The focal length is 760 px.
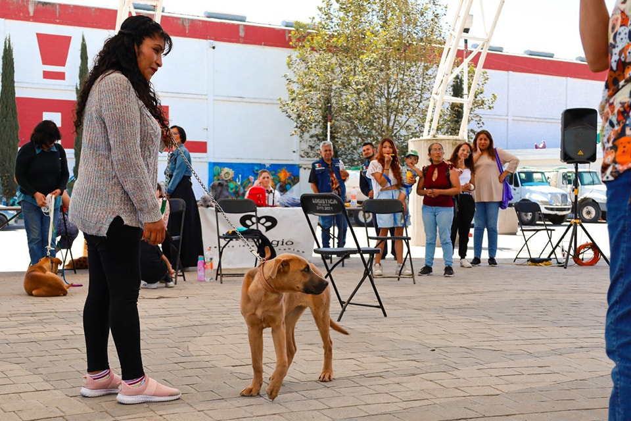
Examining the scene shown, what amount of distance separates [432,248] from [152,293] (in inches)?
162

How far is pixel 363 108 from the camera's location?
96.9ft

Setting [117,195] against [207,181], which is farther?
[207,181]

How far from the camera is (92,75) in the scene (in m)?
4.07

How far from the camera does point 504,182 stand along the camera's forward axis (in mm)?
12484

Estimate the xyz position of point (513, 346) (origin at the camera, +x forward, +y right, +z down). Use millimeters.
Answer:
(5754, 1492, 1025)

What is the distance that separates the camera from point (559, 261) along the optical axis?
523 inches

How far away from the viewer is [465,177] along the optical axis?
12133 mm

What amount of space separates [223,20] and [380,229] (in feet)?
88.6

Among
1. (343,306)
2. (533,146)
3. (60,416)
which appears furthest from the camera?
(533,146)

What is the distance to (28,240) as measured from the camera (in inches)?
360

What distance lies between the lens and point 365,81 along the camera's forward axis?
2930 cm

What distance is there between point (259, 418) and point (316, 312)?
3.19 ft

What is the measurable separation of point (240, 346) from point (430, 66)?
25436mm

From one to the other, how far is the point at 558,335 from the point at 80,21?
30.6 meters

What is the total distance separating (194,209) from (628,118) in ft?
29.9

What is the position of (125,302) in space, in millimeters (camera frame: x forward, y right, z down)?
(3953, -988, 476)

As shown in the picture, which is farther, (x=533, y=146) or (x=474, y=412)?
(x=533, y=146)

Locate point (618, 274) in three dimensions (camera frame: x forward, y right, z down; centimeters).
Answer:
(224, 89, 19)

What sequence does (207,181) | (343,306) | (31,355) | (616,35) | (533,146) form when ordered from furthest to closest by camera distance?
(533,146) → (207,181) → (343,306) → (31,355) → (616,35)

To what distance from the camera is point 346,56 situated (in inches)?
1185

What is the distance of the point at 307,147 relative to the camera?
36.3 metres

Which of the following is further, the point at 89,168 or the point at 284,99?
the point at 284,99
